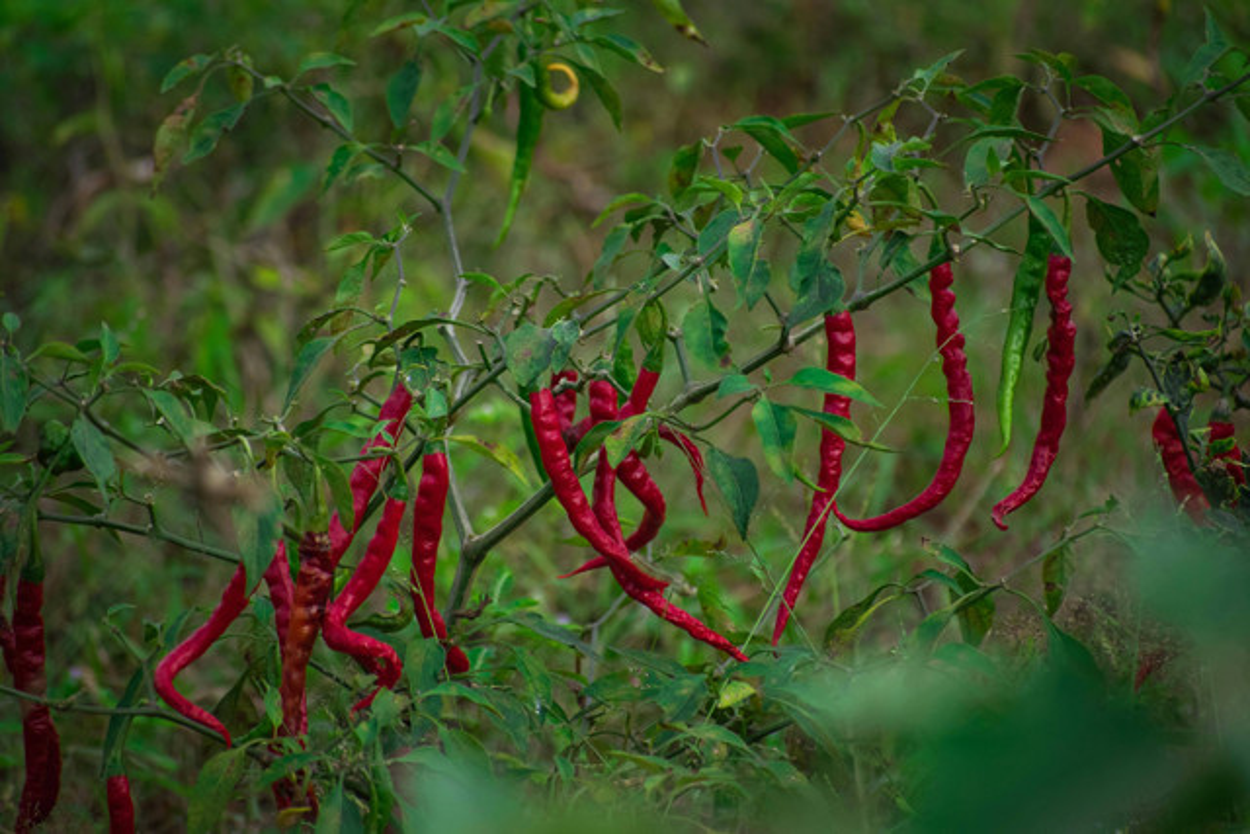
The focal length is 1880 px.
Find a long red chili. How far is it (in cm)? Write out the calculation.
Pixel: (829, 463)
Endpoints: (774, 643), (848, 315)
Apparent size = sqrt((848 - 774)^2 + (643 - 315)^2) = 336 px
Physical size ≈ 13.5 cm
Distance = focal length * physical size / apparent size = 1880 * 13.5 / 336 = 75.5 cm
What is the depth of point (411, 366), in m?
0.72
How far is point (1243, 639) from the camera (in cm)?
42.2
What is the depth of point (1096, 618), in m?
0.76
